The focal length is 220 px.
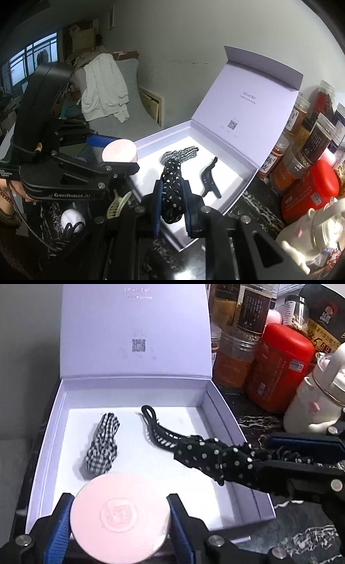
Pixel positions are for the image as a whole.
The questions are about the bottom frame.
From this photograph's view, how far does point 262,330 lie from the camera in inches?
13.92

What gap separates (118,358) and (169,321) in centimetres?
9.6

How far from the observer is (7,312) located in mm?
360

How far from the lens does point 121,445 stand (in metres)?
0.280

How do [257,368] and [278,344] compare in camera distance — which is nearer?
[278,344]

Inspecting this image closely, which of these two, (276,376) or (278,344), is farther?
(276,376)

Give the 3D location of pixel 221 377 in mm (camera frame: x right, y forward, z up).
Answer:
(96, 410, 87)

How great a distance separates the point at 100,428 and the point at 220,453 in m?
0.173

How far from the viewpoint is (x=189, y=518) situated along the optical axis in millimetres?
96

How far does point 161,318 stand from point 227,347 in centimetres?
13.4

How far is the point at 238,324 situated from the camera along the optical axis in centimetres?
35.9

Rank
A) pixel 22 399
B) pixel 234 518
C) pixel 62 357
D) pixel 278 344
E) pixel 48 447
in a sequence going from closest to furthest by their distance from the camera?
pixel 48 447, pixel 234 518, pixel 62 357, pixel 278 344, pixel 22 399

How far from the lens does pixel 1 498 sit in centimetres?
42.8

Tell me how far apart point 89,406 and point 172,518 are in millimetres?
262

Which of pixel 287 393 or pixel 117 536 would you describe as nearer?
pixel 117 536

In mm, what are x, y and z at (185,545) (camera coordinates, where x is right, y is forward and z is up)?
(8, 79, -48)

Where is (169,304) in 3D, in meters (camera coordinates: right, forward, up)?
(0.004, 0.301, 0.181)

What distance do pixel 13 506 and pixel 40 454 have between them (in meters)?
0.412

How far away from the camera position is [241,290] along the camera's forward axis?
32.7cm

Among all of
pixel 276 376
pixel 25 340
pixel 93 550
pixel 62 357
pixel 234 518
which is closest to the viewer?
pixel 93 550

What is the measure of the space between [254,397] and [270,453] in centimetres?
30.5

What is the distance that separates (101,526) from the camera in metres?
0.090

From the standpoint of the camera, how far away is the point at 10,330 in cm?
39.2
